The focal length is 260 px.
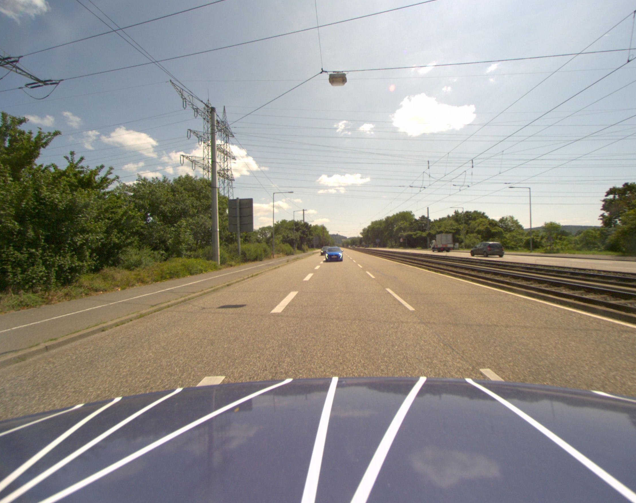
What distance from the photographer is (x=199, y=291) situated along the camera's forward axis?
10388 millimetres

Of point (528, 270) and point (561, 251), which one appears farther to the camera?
point (561, 251)

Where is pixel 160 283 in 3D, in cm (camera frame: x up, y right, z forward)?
(-142, -694, 1216)

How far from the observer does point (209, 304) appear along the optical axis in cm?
854

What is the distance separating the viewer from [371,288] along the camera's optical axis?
9.64m

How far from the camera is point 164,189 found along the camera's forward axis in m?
25.6

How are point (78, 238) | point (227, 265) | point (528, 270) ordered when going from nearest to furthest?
point (78, 238) → point (528, 270) → point (227, 265)

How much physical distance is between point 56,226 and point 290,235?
43114 millimetres

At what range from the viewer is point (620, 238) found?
67.5 feet

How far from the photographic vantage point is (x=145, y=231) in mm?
23224

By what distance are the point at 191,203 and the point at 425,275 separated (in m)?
25.6

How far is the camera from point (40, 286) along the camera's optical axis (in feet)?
26.0

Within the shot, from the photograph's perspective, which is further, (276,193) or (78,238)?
(276,193)

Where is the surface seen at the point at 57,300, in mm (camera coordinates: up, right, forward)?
(-1374, -7348, 7967)

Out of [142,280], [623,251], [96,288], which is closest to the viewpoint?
[96,288]

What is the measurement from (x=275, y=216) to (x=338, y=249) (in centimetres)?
1024

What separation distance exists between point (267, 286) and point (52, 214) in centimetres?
703

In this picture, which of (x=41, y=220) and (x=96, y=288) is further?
(x=96, y=288)

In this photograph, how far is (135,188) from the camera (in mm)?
25488

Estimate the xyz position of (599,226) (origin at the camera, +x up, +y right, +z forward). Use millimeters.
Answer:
(2720, 31124, 26367)

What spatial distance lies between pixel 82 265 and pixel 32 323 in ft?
9.59

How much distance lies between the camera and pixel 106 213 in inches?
547

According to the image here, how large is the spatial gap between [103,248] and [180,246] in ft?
11.7
